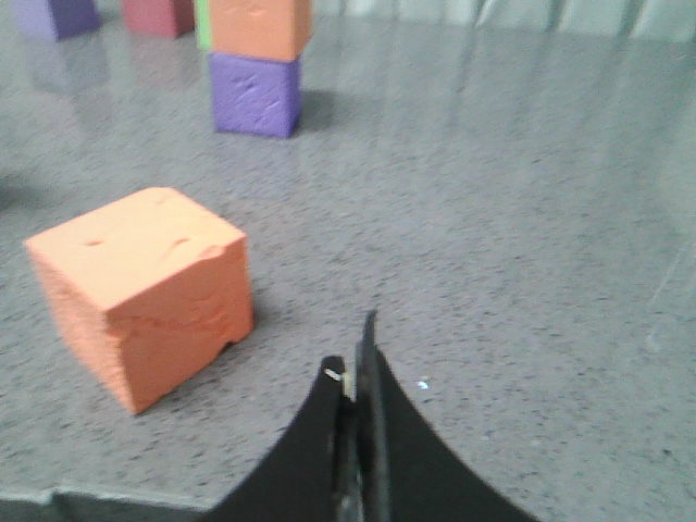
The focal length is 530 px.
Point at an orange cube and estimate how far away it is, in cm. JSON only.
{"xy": [144, 276], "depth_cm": 19.8}
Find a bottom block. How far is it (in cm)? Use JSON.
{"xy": [257, 100], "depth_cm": 40.2}
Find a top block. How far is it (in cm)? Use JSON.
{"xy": [266, 29], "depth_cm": 36.9}
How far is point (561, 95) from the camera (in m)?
0.516
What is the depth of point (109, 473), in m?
0.201
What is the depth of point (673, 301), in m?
0.290
